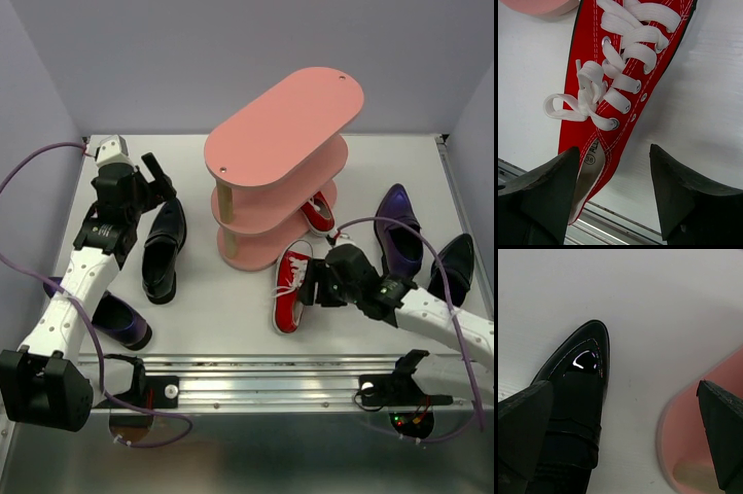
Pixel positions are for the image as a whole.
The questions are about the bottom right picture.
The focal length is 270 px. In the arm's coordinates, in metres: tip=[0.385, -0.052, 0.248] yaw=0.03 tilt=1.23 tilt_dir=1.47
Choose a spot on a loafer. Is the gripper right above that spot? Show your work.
Loafer: pixel (575, 386)
Where the gripper would land: (580, 412)
Error right in the picture ≈ -0.006 m
Error up in the picture ≈ 0.029 m
Picture right, in the arm's axes = (cos(yaw), sin(yaw)) = (cos(0.03), sin(0.03)) = (1.000, 0.030)
Picture up, in the arm's axes = (-sin(yaw), cos(yaw)) = (-0.030, 1.000)
Move = error right × picture right + error up × picture up = -0.006 × (1.000, 0.030) + 0.029 × (-0.030, 1.000) = (-0.007, 0.029) m
New position = tip + move = (0.385, -0.052) + (-0.007, 0.029) = (0.378, -0.023) m
Distance to move = √((-0.007)² + 0.029²) = 0.030 m
Lined up (within 0.02 m)? 0.030 ≥ 0.02, so no
